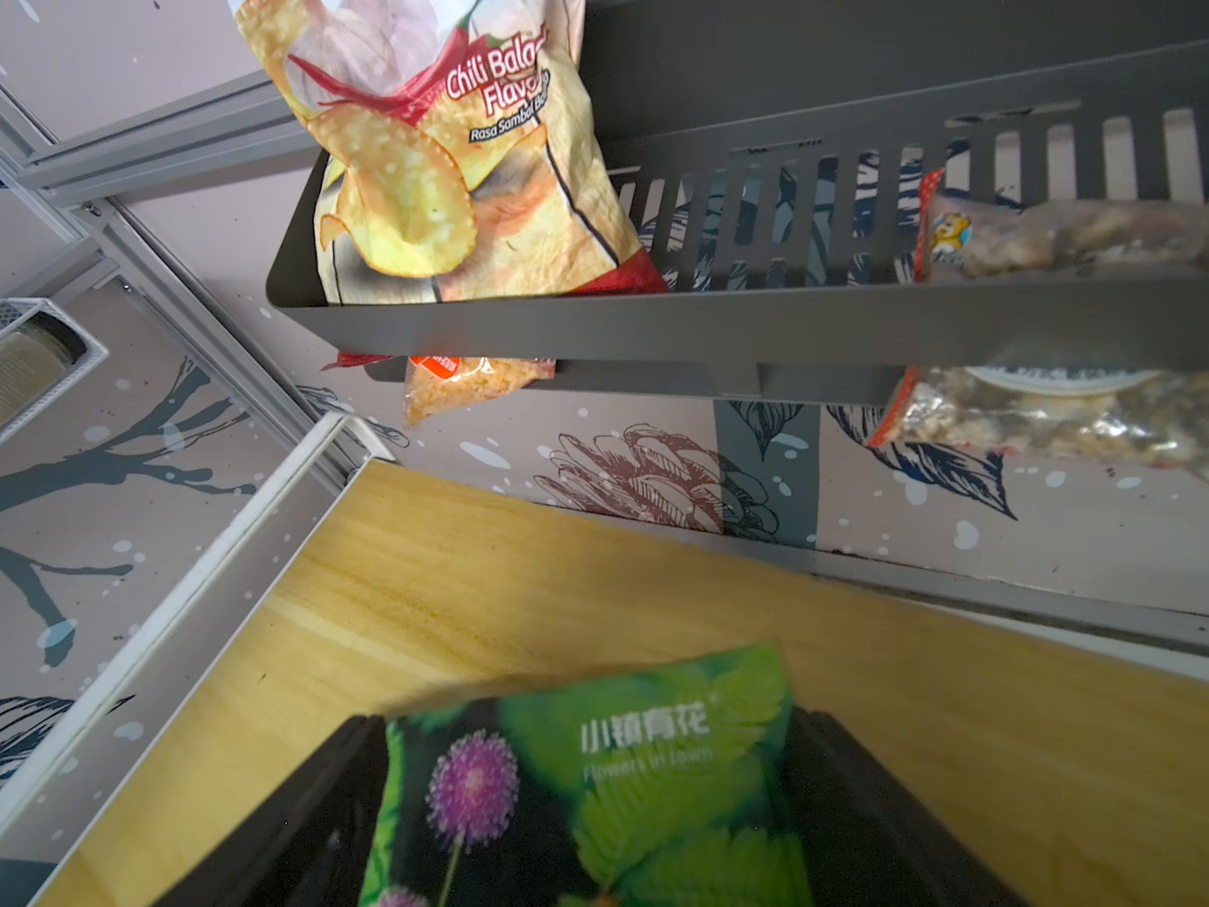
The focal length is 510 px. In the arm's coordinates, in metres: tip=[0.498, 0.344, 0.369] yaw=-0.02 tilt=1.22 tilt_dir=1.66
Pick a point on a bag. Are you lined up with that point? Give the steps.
Bag: pixel (468, 199)
Spot straight below the gripper: (603, 756)
Offset right in the image ≈ -0.035 m
Offset up in the image ≈ 0.154 m
Image right, in the arm's axes = (cos(yaw), sin(yaw)) = (cos(-0.02), sin(-0.02)) = (1.000, -0.020)
Image up, in the arm's axes = (-sin(yaw), cos(yaw)) = (0.020, 1.000)
Move = offset right × image right + offset up × image up = -0.035 × (1.000, -0.020) + 0.154 × (0.020, 1.000) = (-0.032, 0.155) m
Target = tip + move = (0.498, 0.344) + (-0.032, 0.155) = (0.466, 0.499) m
Distance to move = √((-0.032)² + 0.155²) = 0.158 m
Lined up (within 0.02 m)? 0.158 ≥ 0.02, so no
